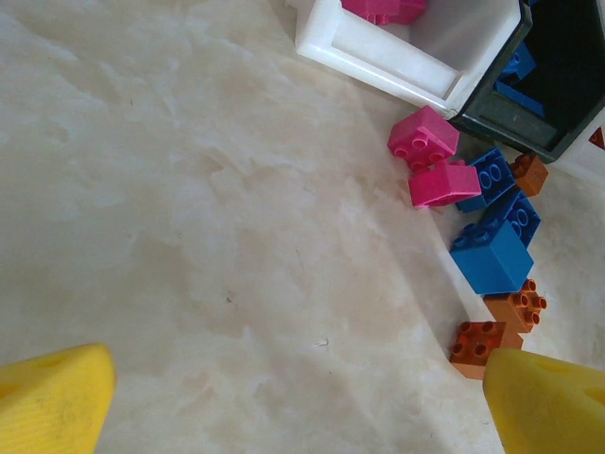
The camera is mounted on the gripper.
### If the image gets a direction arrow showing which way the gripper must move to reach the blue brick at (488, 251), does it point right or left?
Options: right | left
right

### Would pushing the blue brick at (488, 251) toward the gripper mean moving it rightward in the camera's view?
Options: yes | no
no

